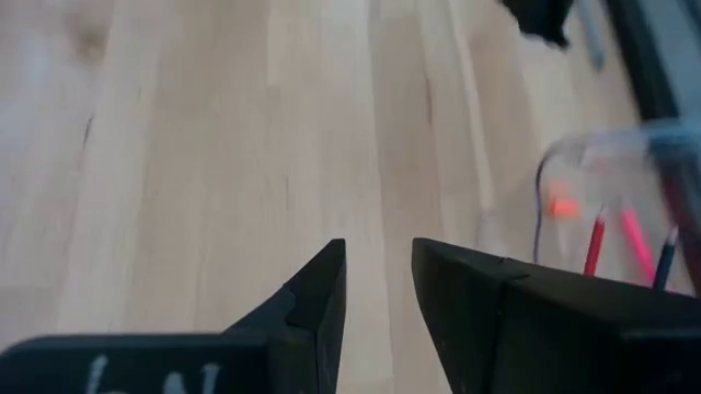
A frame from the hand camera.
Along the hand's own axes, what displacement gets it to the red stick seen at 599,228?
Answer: Right: 7.5 in, down: 2.8 in and forward: 6.5 in
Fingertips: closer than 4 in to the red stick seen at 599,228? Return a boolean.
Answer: False
